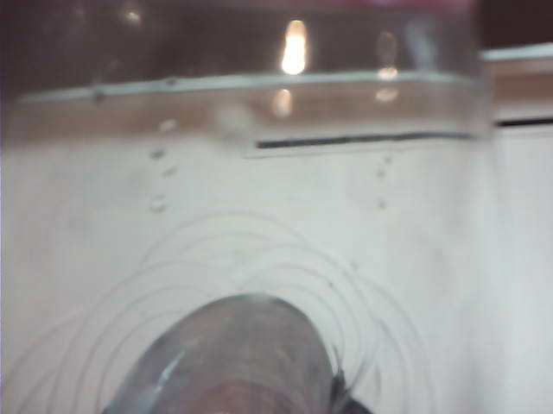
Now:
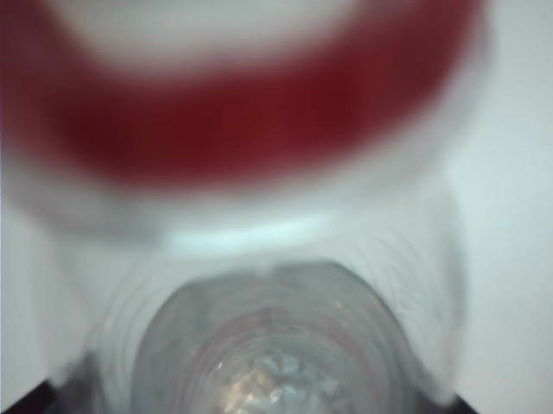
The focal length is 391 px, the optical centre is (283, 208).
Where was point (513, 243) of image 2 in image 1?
out of view
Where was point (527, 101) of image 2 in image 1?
out of view
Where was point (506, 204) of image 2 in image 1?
out of view
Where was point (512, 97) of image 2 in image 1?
out of view
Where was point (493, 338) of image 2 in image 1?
out of view
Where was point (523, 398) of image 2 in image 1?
out of view
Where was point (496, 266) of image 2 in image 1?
out of view
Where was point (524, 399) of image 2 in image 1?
out of view
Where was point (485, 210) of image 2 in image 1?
out of view
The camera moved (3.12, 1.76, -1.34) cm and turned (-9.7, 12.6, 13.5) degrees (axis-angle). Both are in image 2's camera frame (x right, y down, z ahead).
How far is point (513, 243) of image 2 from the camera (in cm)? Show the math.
Same point in image 1: out of view, so can't triangulate
Estimated depth ≈ 24.9 cm
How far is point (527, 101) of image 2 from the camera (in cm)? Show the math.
Same point in image 1: out of view, so can't triangulate
Estimated depth ≈ 32.2 cm
